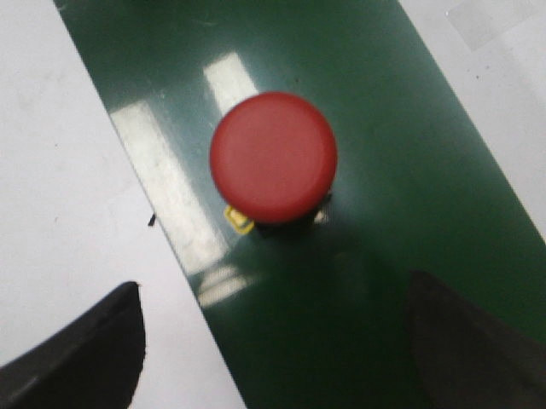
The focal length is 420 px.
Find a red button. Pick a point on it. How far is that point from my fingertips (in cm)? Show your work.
Where the fingertips would meet: at (278, 308), depth ~ 11.7 cm
Red button: at (274, 152), depth ~ 8.2 cm
Ahead = object depth - fingertip depth = 8.2 - 11.7 = -3.5 cm
Right of the fingertips ~ -0.1 cm
Down from the fingertips ~ -4.0 cm
Straight-line distance = sqrt(ahead**2 + right**2 + down**2) = sqrt((-3.5)**2 + (-0.1)**2 + (-4.0)**2) = 5.3 cm
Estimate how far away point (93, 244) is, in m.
0.274
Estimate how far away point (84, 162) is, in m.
0.280
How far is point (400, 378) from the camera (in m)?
0.184
